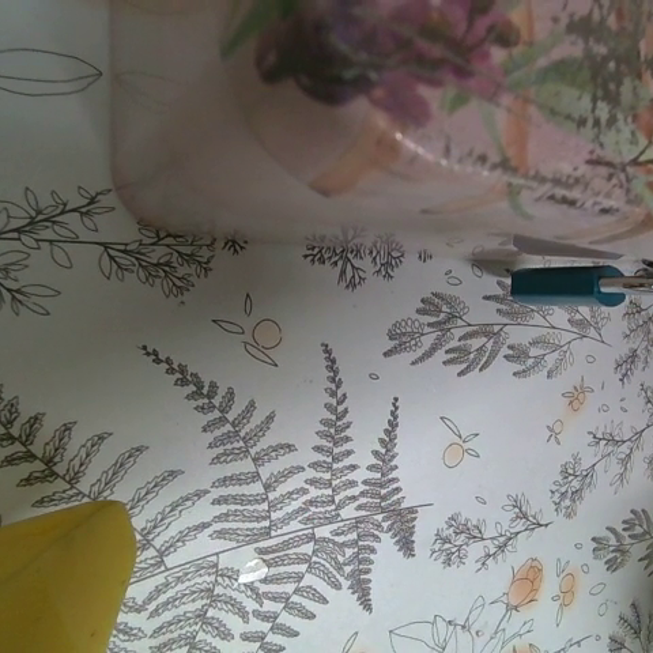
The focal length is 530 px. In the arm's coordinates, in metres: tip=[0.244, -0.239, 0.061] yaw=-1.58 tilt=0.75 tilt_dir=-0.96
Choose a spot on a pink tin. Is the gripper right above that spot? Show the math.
Pink tin: pixel (463, 123)
Spot straight below the gripper: (279, 461)
Offset right in the image: about -0.024 m, after correcting for the viewing angle (in raw pixels, the point is right of the landing spot)
Offset up in the image: about 0.054 m
Image right, in the arm's axes = (cos(yaw), sin(yaw)) = (cos(-1.58), sin(-1.58)) = (-0.009, -1.000)
Image up, in the arm's axes = (-sin(yaw), cos(yaw)) = (1.000, -0.009)
Move = offset right * image right + offset up * image up = -0.024 * (-0.009, -1.000) + 0.054 * (1.000, -0.009) = (0.054, 0.024) m
Goal = tip + move = (0.244, -0.239) + (0.054, 0.024) = (0.298, -0.215) m
Distance to move = sqrt(0.054^2 + 0.024^2) = 0.059 m
Lined up (within 0.02 m)? 0.059 >= 0.02, so no
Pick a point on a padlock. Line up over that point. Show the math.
Padlock: pixel (565, 283)
Spot straight below the gripper: (279, 461)
Offset right in the image: about 0.070 m
Offset up in the image: about 0.044 m
Image right, in the arm's axes = (cos(yaw), sin(yaw)) = (cos(-1.58), sin(-1.58)) = (-0.009, -1.000)
Image up, in the arm's axes = (-sin(yaw), cos(yaw)) = (1.000, -0.009)
Move = offset right * image right + offset up * image up = 0.070 * (-0.009, -1.000) + 0.044 * (1.000, -0.009) = (0.043, -0.070) m
Goal = tip + move = (0.244, -0.239) + (0.043, -0.070) = (0.287, -0.309) m
Distance to move = sqrt(0.043^2 + (-0.070)^2) = 0.082 m
Lined up already (within 0.02 m)? 0.082 >= 0.02, so no
